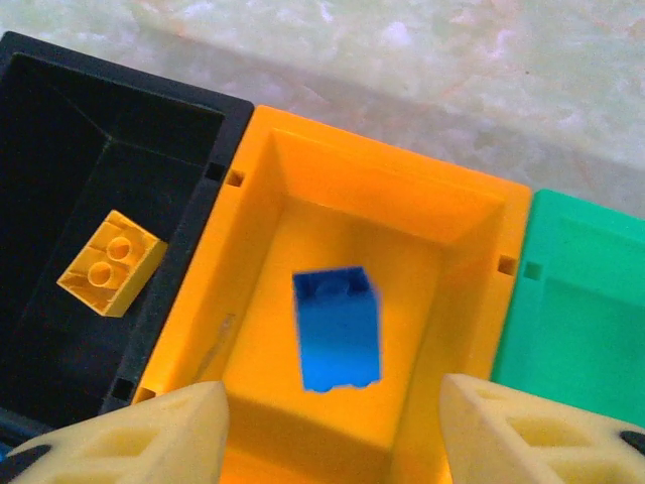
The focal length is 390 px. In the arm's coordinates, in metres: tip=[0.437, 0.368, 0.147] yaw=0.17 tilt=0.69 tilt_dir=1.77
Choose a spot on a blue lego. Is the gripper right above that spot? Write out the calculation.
Blue lego: at (337, 299)
Where the gripper would land: (335, 377)
Error right in the image ≈ 0.001 m
Error up in the image ≈ 0.029 m
Image right, in the arm's axes = (cos(yaw), sin(yaw)) = (cos(0.17), sin(0.17)) = (0.986, 0.169)
Image up, in the arm's axes = (-sin(yaw), cos(yaw)) = (-0.169, 0.986)
Move = error right * image right + error up * image up = 0.001 * (0.986, 0.169) + 0.029 * (-0.169, 0.986) = (-0.004, 0.029) m
New position = tip + move = (0.437, 0.368) + (-0.004, 0.029) = (0.433, 0.397) m
Distance to move = sqrt((-0.004)^2 + 0.029^2) = 0.029 m
Lined up (within 0.02 m)? 0.029 >= 0.02, so no
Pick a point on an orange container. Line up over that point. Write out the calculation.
Orange container: at (316, 196)
Where the gripper would land: (335, 377)
Error right in the image ≈ -0.009 m
Error up in the image ≈ 0.092 m
Image right, in the arm's axes = (cos(yaw), sin(yaw)) = (cos(0.17), sin(0.17)) = (0.986, 0.169)
Image up, in the arm's axes = (-sin(yaw), cos(yaw)) = (-0.169, 0.986)
Move = error right * image right + error up * image up = -0.009 * (0.986, 0.169) + 0.092 * (-0.169, 0.986) = (-0.024, 0.089) m
New position = tip + move = (0.437, 0.368) + (-0.024, 0.089) = (0.413, 0.457) m
Distance to move = sqrt((-0.024)^2 + 0.089^2) = 0.092 m
Lined up before moving (within 0.02 m)? 0.092 >= 0.02, so no
